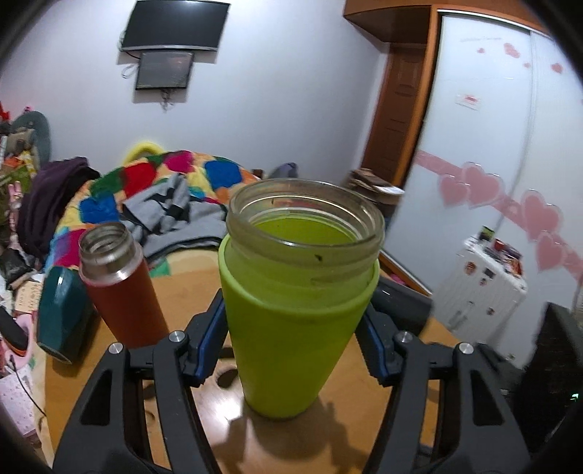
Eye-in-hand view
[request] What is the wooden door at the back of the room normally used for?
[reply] It is used for going in and out of a room and closing it off.
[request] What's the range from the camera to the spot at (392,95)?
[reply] 73.1in
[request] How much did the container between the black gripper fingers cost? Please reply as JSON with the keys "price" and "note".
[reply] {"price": null, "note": "The photo can't tell what it cost."}
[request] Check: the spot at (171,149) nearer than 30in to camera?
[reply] No
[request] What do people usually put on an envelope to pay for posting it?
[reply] A postage stamp
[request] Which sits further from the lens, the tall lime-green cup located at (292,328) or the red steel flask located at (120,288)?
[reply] The red steel flask
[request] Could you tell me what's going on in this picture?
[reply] Black gripper fingers are around a green container above a wooden table in a cluttered room, with other containers, a colourful patterned cloth and a wall decorated with pink hearts.
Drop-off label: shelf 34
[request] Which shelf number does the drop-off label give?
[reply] Shelf 34
